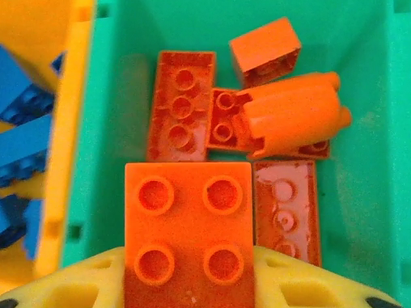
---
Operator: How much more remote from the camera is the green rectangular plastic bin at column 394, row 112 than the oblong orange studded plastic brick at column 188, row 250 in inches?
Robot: 1.3
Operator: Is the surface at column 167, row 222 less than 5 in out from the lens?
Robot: yes
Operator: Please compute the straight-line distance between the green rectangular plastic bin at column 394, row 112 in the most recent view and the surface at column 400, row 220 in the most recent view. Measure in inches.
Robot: 1.4
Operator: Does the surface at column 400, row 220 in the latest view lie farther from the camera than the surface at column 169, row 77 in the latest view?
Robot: no
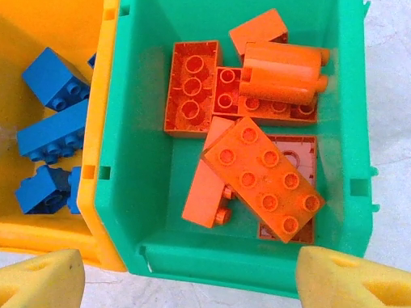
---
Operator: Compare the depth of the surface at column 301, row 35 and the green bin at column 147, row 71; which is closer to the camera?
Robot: green bin at column 147, row 71
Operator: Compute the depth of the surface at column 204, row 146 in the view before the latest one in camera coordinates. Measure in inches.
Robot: 6.5
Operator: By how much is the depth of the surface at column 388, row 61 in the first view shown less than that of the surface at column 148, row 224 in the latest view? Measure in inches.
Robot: 3.1
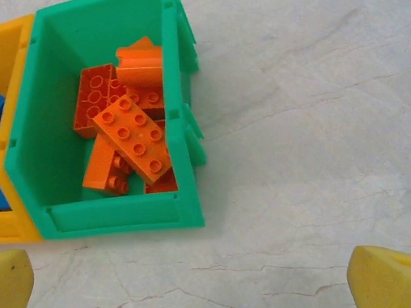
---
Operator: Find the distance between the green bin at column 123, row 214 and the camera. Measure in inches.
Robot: 8.2
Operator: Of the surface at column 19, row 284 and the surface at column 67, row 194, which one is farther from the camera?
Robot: surface at column 67, row 194
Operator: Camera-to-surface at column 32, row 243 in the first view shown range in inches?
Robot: 6.4
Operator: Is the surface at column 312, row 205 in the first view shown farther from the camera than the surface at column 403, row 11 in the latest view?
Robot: no
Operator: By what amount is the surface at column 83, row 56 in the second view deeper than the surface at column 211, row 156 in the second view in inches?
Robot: 3.7
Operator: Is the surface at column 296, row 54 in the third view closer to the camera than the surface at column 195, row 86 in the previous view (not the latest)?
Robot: no
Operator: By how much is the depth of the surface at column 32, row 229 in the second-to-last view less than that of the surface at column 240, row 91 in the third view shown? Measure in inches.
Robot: 2.9
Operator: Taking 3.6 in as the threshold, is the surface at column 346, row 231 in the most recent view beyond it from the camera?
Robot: yes
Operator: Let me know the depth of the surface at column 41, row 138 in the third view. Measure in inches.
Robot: 8.7
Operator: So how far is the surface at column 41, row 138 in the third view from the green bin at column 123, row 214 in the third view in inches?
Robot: 3.2
